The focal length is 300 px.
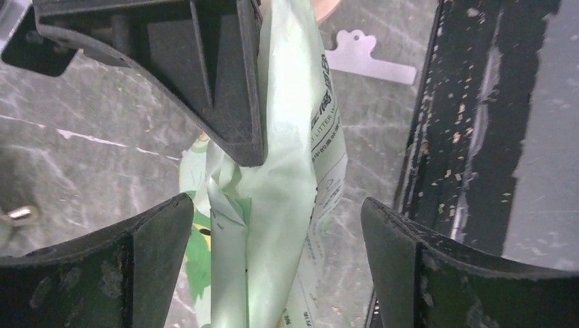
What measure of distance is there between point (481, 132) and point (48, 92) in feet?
1.765

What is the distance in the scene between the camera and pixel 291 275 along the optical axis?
13.9 cm

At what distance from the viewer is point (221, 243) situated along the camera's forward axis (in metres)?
0.134

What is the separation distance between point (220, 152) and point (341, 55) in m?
0.246

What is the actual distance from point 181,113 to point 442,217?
33.1 centimetres

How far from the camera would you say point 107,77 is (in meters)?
0.378

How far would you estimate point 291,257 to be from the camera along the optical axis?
139 mm

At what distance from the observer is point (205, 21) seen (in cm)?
13.5

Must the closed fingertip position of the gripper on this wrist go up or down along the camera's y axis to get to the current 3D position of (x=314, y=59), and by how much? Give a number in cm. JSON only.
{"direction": "up", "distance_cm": 7.1}

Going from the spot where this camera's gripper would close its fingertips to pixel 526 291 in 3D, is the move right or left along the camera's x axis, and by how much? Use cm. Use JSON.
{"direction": "right", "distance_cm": 4.5}

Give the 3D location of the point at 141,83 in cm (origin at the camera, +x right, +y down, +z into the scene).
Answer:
(-18.7, -10.4, 37.3)

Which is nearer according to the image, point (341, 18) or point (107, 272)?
point (107, 272)

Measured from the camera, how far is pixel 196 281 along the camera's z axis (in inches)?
8.69

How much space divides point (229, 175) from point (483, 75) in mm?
330

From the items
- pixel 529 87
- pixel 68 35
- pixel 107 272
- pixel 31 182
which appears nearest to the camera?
pixel 107 272

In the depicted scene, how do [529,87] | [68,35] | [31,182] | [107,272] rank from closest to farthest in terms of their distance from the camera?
[107,272], [68,35], [529,87], [31,182]

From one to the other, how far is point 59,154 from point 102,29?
1.034ft

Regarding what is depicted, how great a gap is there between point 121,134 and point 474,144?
1.387 ft

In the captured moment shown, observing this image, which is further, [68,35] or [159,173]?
[159,173]

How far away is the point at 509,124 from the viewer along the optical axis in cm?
32.4

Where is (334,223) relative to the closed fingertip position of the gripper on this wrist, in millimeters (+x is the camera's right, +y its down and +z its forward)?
(58, 49, 190)

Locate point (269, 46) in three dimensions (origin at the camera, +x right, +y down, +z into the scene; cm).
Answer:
(-0.9, -5.8, 14.4)

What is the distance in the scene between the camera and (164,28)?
0.142 m

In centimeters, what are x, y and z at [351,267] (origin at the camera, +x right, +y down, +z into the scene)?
(7.1, 11.5, 33.4)

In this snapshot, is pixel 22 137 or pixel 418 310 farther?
pixel 22 137

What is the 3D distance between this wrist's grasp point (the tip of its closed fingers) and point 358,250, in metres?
0.219

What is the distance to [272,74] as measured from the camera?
0.141 m
